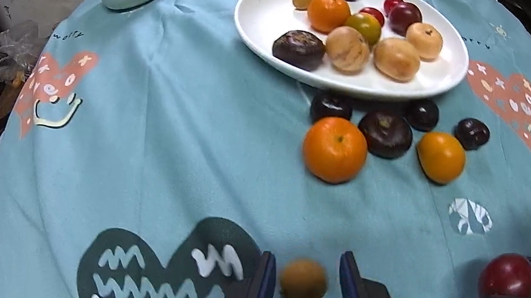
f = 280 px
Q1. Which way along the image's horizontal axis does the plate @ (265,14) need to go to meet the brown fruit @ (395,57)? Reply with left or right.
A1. Right.

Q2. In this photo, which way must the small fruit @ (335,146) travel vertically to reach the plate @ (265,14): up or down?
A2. Up.

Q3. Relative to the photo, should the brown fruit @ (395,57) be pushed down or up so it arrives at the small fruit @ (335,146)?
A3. Down.

